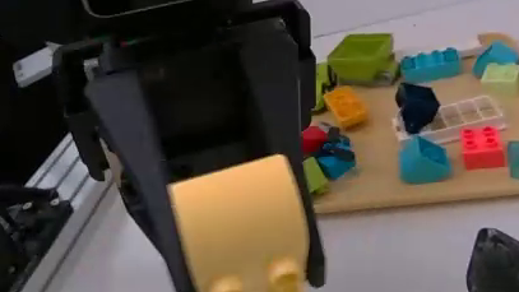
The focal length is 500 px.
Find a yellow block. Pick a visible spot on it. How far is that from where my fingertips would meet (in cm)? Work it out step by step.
Where the fingertips would meet: pixel (227, 259), depth ≈ 9.5 cm
Yellow block: pixel (240, 213), depth ≈ 12.8 cm
Ahead = object depth − fingertip depth = 12.8 − 9.5 = 3.3 cm
Right of the fingertips ≈ 0.4 cm
Down from the fingertips ≈ 0.0 cm
Total distance = √(ahead² + right² + down²) = √(3.3² + 0.4² + 0.0²) = 3.3 cm
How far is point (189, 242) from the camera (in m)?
0.13
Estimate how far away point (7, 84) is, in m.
1.18
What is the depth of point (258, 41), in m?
0.18
